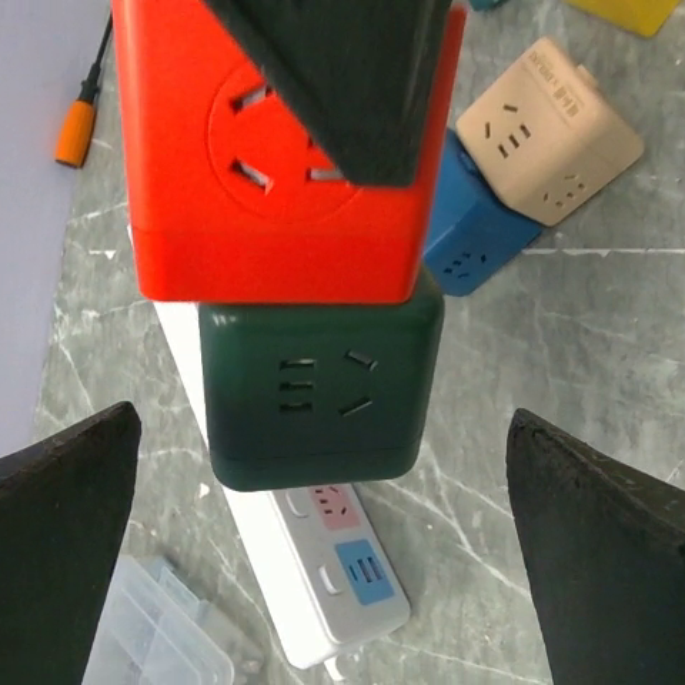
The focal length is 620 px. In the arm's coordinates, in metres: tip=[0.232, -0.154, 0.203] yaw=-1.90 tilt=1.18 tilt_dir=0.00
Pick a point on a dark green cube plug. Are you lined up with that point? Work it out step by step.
Dark green cube plug: at (317, 371)
Spot straight below the gripper: (322, 418)
Error right in the image ≈ 0.006 m
Error up in the image ≈ 0.010 m
Image right, in the arm's axes = (cos(yaw), sin(yaw)) = (cos(-1.90), sin(-1.90)) = (-0.323, -0.946)
Image up, in the arm's axes = (-sin(yaw), cos(yaw)) = (0.946, -0.323)
Move = error right * image right + error up * image up = 0.006 * (-0.323, -0.946) + 0.010 * (0.946, -0.323) = (0.008, -0.009) m
Target = tip + move = (0.232, -0.154) + (0.008, -0.009) = (0.240, -0.163) m
Length of the move = sqrt(0.008^2 + (-0.009)^2) = 0.012 m
Lined up (within 0.02 m)? 0.012 < 0.02, so yes
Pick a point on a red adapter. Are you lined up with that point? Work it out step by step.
Red adapter: at (259, 231)
Spot straight below the gripper: (322, 418)
Error right in the image ≈ 0.014 m (measured in the arm's xy plane; from this camera angle, the point appears left of the landing spot)
Error up in the image ≈ 0.033 m
Image right, in the arm's axes = (cos(yaw), sin(yaw)) = (cos(-1.90), sin(-1.90)) = (-0.323, -0.946)
Image up, in the arm's axes = (-sin(yaw), cos(yaw)) = (0.946, -0.323)
Move = error right * image right + error up * image up = 0.014 * (-0.323, -0.946) + 0.033 * (0.946, -0.323) = (0.027, -0.024) m
Target = tip + move = (0.232, -0.154) + (0.027, -0.024) = (0.259, -0.178) m
Length of the move = sqrt(0.027^2 + (-0.024)^2) = 0.036 m
Lined up (within 0.02 m)? 0.036 >= 0.02, so no
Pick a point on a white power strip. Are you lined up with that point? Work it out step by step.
White power strip: at (317, 560)
Spot straight below the gripper: (322, 418)
Error right in the image ≈ -0.112 m
Error up in the image ≈ -0.059 m
Image right, in the arm's axes = (cos(yaw), sin(yaw)) = (cos(-1.90), sin(-1.90)) = (-0.323, -0.946)
Image up, in the arm's axes = (-sin(yaw), cos(yaw)) = (0.946, -0.323)
Move = error right * image right + error up * image up = -0.112 * (-0.323, -0.946) + (-0.059) * (0.946, -0.323) = (-0.020, 0.125) m
Target = tip + move = (0.232, -0.154) + (-0.020, 0.125) = (0.212, -0.029) m
Length of the move = sqrt((-0.020)^2 + 0.125^2) = 0.127 m
Lined up (within 0.02 m)? 0.127 >= 0.02, so no
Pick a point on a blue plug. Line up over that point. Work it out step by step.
Blue plug: at (477, 236)
Spot straight below the gripper: (322, 418)
Error right in the image ≈ -0.027 m (measured in the arm's xy plane; from this camera angle, the point appears right of the landing spot)
Error up in the image ≈ 0.095 m
Image right, in the arm's axes = (cos(yaw), sin(yaw)) = (cos(-1.90), sin(-1.90)) = (-0.323, -0.946)
Image up, in the arm's axes = (-sin(yaw), cos(yaw)) = (0.946, -0.323)
Move = error right * image right + error up * image up = -0.027 * (-0.323, -0.946) + 0.095 * (0.946, -0.323) = (0.099, -0.005) m
Target = tip + move = (0.232, -0.154) + (0.099, -0.005) = (0.331, -0.159) m
Length of the move = sqrt(0.099^2 + (-0.005)^2) = 0.099 m
Already lined up (within 0.02 m)? 0.099 >= 0.02, so no
